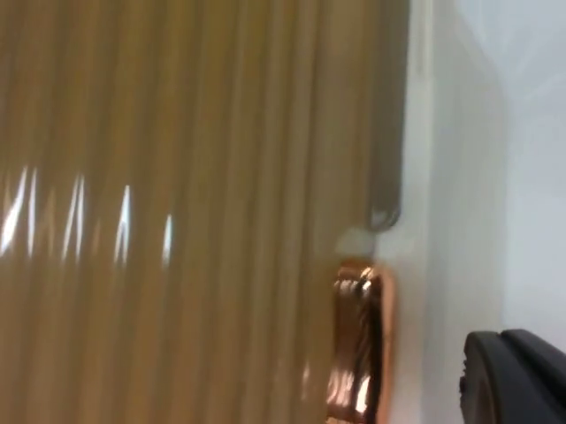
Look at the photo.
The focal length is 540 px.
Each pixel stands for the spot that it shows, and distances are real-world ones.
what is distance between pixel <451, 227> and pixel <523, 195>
~0.04 metres
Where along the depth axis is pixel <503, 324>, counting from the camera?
Maybe 0.25 metres.
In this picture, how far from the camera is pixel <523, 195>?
Approximately 0.25 metres.
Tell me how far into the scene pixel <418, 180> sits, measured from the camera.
Estimated at 0.26 metres.
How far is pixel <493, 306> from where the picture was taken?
Estimated at 0.25 metres.
